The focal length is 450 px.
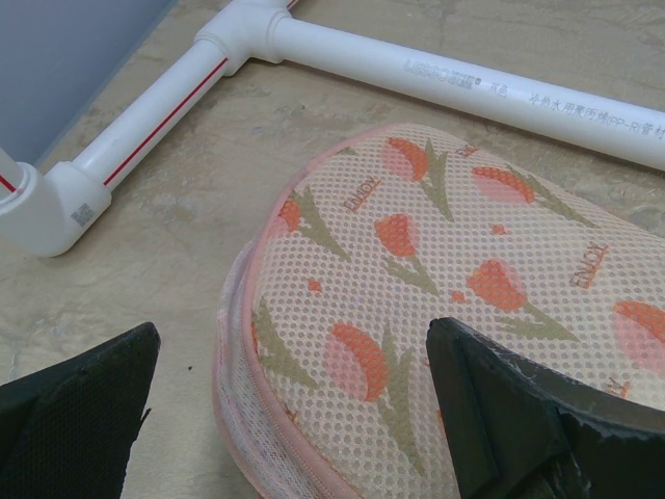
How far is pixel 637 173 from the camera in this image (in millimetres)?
230

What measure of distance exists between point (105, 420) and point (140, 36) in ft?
1.218

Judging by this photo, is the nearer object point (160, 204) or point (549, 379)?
point (549, 379)

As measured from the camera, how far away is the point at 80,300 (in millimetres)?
221

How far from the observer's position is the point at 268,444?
141 millimetres

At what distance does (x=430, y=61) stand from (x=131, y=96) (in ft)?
0.671

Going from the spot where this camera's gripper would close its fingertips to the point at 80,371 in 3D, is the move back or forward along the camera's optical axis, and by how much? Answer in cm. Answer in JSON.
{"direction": "back", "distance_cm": 4.9}

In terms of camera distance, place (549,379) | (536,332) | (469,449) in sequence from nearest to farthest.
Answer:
1. (549,379)
2. (469,449)
3. (536,332)

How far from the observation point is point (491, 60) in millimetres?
289

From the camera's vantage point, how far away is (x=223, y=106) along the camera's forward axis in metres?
0.290

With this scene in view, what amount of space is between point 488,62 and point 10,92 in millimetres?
321

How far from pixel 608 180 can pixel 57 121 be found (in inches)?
14.52

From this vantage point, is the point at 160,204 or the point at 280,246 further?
the point at 160,204

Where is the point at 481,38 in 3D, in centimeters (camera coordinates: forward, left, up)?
(30.3, -10.0, 14.2)

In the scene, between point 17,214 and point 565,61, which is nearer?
point 17,214

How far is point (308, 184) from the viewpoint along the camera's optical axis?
20.1 centimetres

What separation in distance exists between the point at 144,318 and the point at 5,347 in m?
0.070

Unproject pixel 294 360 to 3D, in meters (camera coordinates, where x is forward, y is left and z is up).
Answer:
(0.153, 0.013, -0.038)

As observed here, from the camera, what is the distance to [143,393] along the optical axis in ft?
0.441

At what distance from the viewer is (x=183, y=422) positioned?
18.4 cm

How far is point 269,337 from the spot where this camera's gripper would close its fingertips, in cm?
1.7

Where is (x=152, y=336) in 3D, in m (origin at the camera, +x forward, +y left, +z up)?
(0.141, 0.058, -0.028)

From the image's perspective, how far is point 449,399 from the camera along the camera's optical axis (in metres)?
0.139

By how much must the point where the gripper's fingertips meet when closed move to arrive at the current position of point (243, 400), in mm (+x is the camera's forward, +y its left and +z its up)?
(4, 19, -25)

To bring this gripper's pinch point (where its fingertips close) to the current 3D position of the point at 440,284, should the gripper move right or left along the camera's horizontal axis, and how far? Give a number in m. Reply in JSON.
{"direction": "right", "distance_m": 0.052}

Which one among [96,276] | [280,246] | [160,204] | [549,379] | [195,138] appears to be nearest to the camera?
[549,379]

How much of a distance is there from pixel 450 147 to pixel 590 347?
4.36 inches
